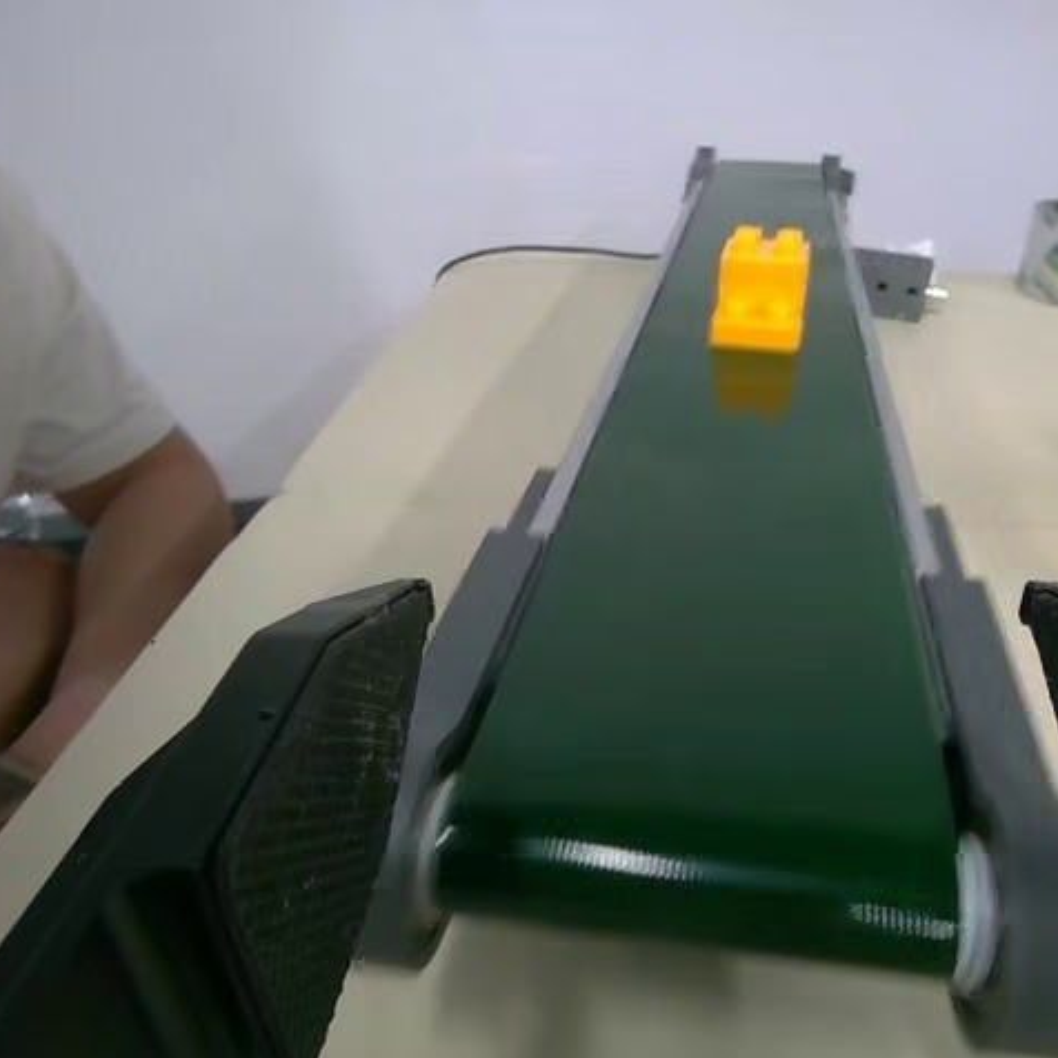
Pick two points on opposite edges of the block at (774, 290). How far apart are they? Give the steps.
Physical span ≈ 2.9 cm
Opposite edges: (719, 285), (805, 294)
Span in the image = √((805 − 719)² + (294 − 285)²) = 86 px
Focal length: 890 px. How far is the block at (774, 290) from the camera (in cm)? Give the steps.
Distance = focal length × physical span ÷ span in the image = 890 × 2.9 ÷ 86 = 30.0 cm
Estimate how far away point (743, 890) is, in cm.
12.0
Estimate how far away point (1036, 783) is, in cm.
13.0
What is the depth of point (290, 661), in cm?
7.4
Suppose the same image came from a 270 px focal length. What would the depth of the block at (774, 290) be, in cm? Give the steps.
Distance = focal length × physical span ÷ span in the image = 270 × 2.9 ÷ 86 = 9.1 cm
